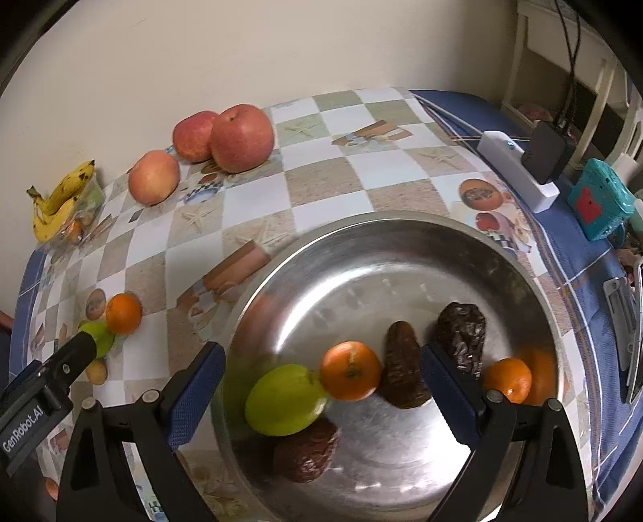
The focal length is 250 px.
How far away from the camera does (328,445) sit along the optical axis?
11.6 cm

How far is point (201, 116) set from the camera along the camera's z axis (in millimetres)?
243

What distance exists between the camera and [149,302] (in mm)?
194

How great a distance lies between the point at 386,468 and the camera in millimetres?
120

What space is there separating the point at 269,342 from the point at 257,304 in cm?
2.8

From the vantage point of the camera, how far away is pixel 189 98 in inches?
10.68

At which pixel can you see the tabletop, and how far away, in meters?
[321, 180], 0.220 meters

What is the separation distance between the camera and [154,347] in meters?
0.176

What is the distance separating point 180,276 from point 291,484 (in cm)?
19.1

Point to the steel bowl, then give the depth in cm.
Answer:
(361, 249), 17.1 cm

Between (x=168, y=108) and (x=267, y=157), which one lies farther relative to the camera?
(x=168, y=108)

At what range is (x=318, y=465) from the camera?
0.348 feet

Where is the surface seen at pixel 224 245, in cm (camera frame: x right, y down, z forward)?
(-8.4, -2.7, 20.3)

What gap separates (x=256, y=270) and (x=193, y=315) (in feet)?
0.218

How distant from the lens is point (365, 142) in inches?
10.07

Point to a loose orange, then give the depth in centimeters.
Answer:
(123, 313), 16.5 centimeters

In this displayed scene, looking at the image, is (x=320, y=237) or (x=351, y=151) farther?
(x=351, y=151)

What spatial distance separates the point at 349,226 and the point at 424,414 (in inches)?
5.40

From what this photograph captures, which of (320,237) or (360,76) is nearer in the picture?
(320,237)

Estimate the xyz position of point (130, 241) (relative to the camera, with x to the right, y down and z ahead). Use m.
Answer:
(-0.227, -0.041, 0.230)
